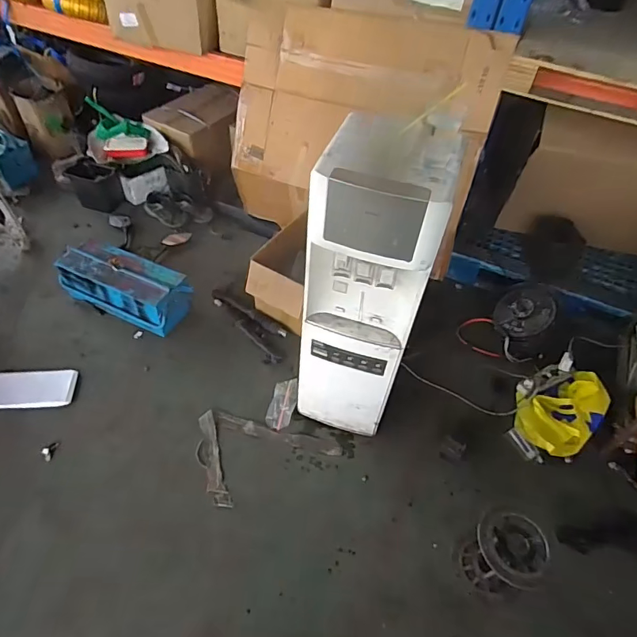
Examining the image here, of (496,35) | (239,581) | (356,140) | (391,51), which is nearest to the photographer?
(356,140)

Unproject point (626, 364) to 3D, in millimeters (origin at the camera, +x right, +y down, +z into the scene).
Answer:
(1300, 196, 1877)

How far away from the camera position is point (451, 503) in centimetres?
151.0

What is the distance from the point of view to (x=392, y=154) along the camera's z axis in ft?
3.25

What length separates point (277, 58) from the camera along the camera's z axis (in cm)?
199.1

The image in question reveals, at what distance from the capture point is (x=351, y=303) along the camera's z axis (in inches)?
50.56

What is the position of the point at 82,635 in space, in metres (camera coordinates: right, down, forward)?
(-0.652, 0.877, 1.229)

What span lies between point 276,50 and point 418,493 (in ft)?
6.32

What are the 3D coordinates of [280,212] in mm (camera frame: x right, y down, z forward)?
(-194, -547, 2290)

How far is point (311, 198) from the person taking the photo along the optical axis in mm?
1012

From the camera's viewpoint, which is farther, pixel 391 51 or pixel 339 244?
pixel 391 51

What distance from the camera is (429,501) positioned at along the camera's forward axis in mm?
1517

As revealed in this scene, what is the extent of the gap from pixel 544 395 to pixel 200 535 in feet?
4.37

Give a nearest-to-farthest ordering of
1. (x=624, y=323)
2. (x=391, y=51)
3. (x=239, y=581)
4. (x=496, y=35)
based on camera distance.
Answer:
1. (x=239, y=581)
2. (x=496, y=35)
3. (x=391, y=51)
4. (x=624, y=323)

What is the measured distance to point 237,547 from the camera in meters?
1.39

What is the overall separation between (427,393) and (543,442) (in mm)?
443

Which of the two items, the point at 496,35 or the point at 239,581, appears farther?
the point at 496,35

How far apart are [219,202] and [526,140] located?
1.60 meters

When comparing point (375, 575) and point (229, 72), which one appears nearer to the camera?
point (375, 575)

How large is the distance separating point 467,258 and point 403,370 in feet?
2.71

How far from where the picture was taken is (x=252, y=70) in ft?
6.67

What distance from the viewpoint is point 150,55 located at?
2.15m

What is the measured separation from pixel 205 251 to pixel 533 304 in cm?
173.2
